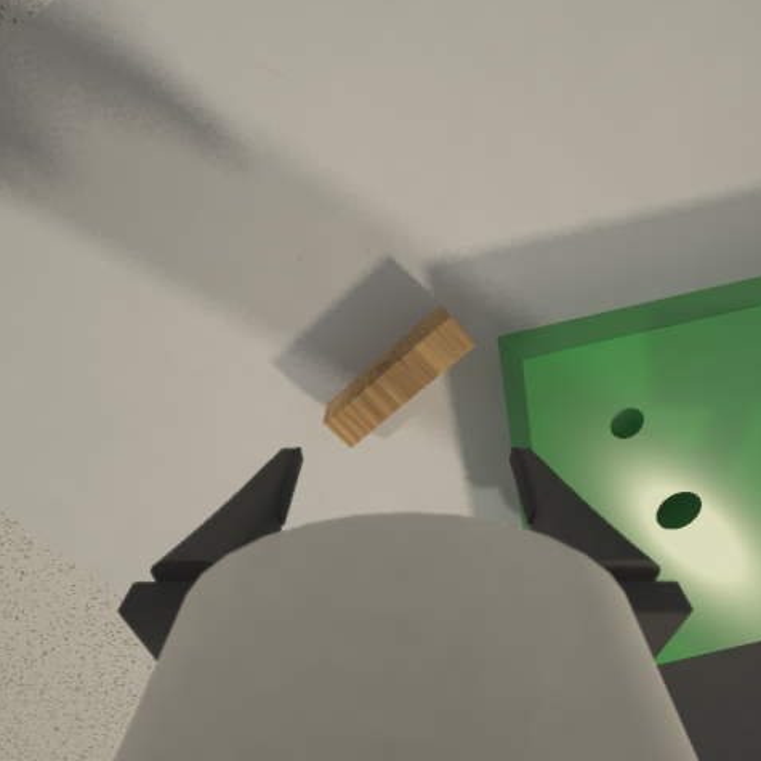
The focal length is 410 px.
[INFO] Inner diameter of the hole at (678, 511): 23 millimeters
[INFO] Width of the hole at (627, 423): 15 millimeters
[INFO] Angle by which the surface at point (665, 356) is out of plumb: 90 deg
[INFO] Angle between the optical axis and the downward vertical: 22 deg
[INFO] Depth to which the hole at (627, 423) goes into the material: 6 millimeters
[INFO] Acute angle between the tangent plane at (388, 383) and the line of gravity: 89 deg
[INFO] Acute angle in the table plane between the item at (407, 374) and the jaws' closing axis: 41 deg
